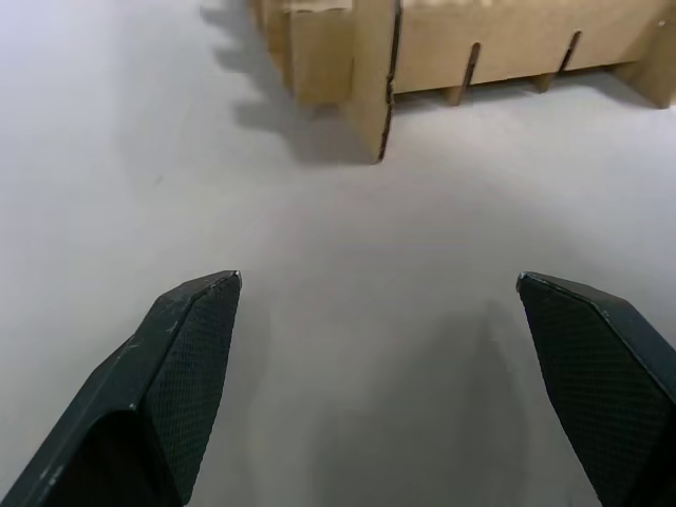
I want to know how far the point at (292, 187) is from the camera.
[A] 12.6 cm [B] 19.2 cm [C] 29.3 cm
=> A
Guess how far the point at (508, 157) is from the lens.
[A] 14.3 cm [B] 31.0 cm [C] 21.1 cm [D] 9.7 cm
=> A
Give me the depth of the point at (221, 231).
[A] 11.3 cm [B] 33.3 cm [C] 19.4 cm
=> A
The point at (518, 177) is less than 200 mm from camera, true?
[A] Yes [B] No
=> A
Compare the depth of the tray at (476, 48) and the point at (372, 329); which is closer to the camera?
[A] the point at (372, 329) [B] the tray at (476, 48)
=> A
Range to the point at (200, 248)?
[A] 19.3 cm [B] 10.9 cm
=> B
